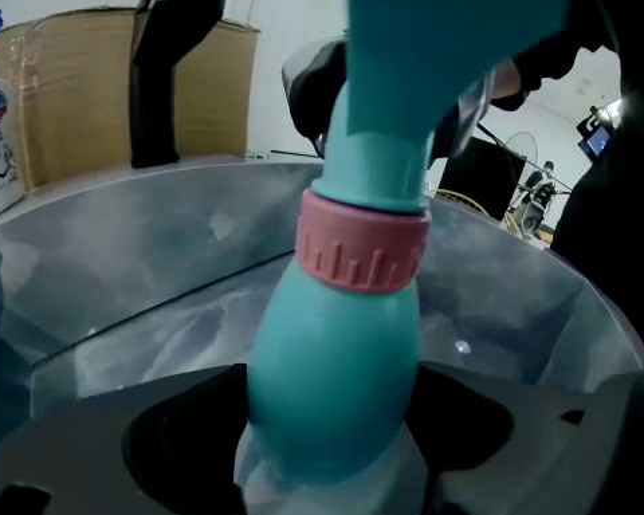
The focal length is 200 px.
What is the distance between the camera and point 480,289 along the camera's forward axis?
194 mm

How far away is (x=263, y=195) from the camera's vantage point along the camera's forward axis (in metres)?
0.226

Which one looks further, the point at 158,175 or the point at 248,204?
the point at 248,204

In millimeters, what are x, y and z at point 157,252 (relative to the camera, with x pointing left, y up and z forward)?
(153, 5, 159)

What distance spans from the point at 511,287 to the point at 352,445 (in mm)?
228

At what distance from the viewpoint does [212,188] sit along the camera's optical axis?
0.176 m

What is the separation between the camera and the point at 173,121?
0.521 ft

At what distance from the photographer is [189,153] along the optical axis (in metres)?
0.246

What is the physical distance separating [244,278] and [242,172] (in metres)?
0.126

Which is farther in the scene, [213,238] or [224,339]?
[213,238]

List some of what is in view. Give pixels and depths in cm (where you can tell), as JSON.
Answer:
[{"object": "pink ring", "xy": [362, 242]}, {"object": "spray bottle", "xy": [333, 380], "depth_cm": 5.2}]

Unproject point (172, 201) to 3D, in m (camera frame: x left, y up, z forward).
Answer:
(0.131, 0.050, 0.152)

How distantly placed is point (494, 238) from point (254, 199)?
0.263 meters

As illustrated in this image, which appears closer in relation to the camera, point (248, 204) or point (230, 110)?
point (248, 204)

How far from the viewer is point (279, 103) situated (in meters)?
0.536

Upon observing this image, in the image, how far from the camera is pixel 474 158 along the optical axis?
33.65 inches

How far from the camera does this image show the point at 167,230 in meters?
0.158

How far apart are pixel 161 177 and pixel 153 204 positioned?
0.077ft
